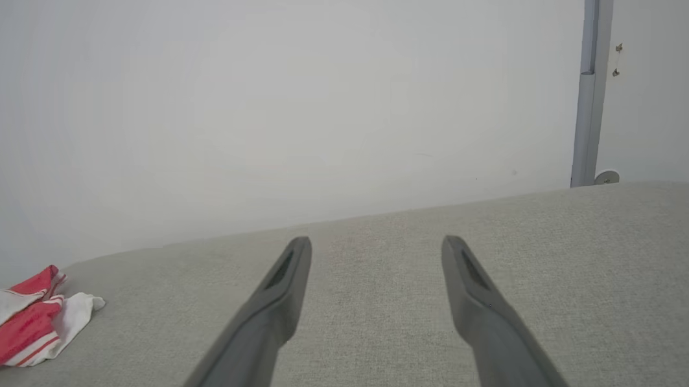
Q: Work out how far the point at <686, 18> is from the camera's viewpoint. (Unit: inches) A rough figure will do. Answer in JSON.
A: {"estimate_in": 16}
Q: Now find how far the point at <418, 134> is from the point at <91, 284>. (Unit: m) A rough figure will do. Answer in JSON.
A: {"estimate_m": 0.56}
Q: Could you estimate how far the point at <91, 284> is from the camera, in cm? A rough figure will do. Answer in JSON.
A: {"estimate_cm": 51}
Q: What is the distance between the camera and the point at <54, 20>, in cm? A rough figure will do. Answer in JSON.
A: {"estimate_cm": 47}
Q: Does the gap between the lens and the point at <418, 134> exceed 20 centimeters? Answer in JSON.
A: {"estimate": true}
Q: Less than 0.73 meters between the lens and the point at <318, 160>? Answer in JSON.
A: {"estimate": true}
